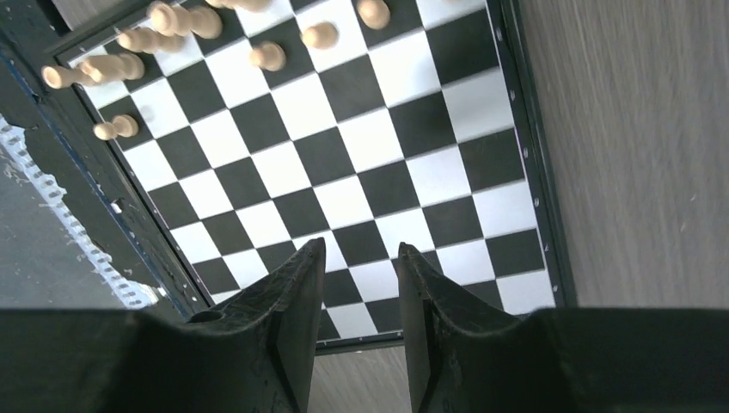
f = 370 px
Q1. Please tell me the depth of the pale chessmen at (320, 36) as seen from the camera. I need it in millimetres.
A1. 216

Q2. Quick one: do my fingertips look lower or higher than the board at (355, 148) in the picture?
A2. Lower.

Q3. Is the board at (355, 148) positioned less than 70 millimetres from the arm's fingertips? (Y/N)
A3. N.

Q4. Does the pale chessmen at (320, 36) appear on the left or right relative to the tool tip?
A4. left

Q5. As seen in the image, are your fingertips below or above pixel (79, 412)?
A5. Above.

